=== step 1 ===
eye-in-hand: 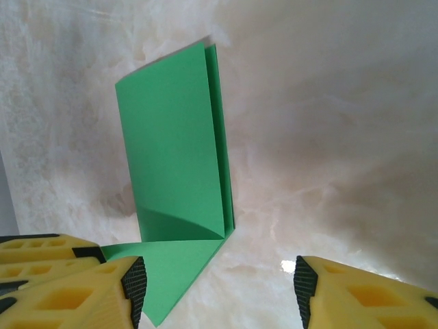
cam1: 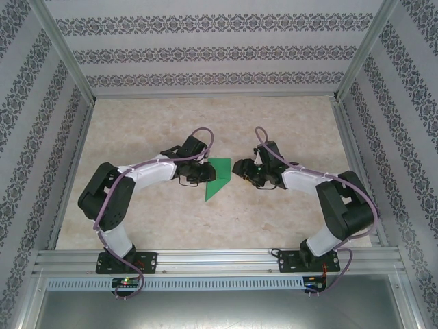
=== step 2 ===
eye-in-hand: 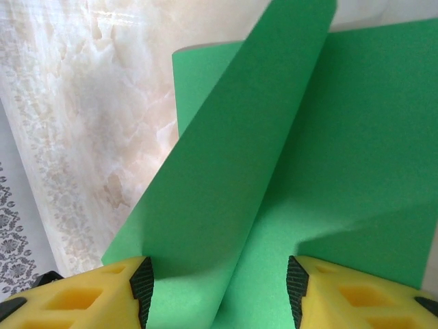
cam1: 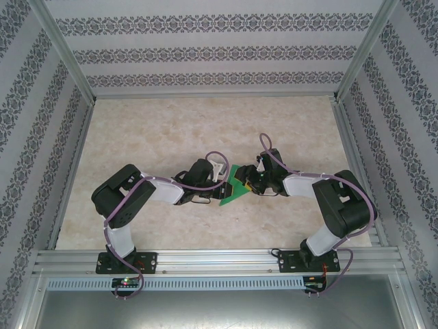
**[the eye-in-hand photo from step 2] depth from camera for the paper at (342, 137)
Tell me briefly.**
7.1 centimetres, roughly.

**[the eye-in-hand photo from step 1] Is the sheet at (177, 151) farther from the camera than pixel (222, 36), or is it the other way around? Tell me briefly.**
The sheet at (177, 151) is more distant.

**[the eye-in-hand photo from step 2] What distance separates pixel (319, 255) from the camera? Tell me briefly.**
Roughly 8.6 centimetres.

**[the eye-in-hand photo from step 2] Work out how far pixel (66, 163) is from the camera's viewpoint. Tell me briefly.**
It's about 29.8 centimetres away.

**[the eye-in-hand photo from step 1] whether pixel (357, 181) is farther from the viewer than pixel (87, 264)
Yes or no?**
No.

